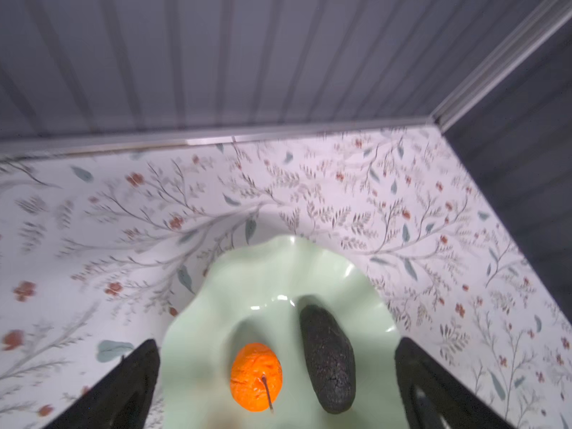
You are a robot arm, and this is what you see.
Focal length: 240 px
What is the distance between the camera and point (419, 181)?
It's 18 in away.
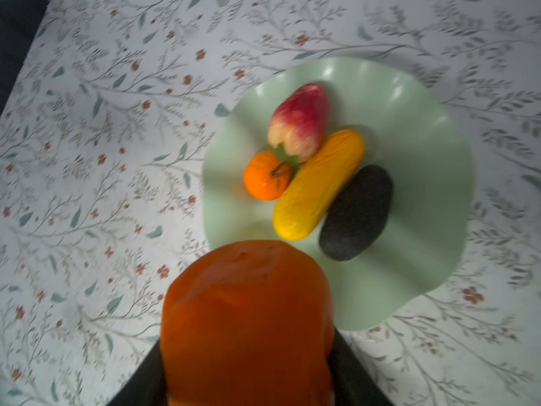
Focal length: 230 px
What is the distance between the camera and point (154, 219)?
It's 12 in away.
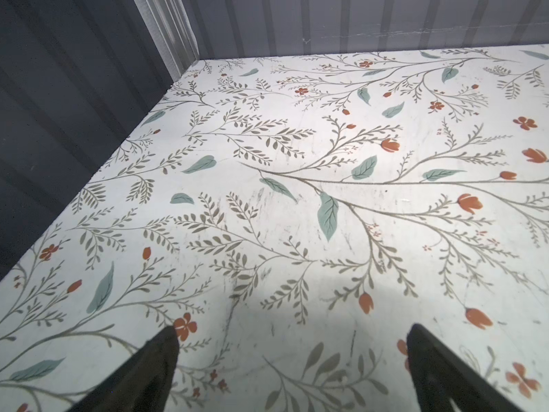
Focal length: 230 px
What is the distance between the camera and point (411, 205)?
It's 6 in away.
